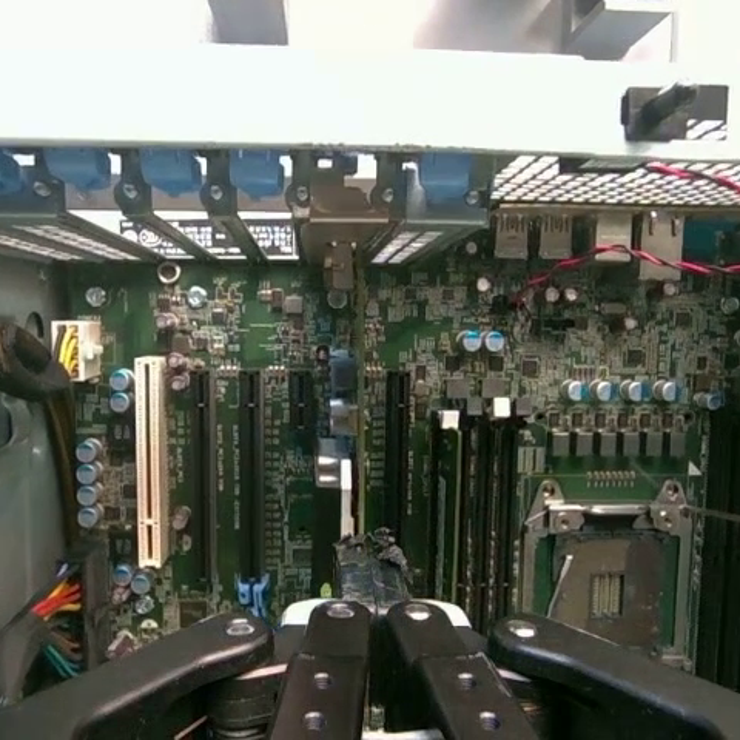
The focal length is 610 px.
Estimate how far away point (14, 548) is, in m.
0.220
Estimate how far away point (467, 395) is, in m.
0.256
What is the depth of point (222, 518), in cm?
26.0
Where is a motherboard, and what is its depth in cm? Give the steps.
Location: (481, 412)
Edge pixels: (78, 417), (708, 446)
Apparent span = sqrt((708 - 78)^2 + (446 - 417)^2) = 631 px
Actual span: about 27.3 cm
Distance from the camera = focal length * actual span / apparent span = 610 * 27.3 / 631 = 26.4 cm
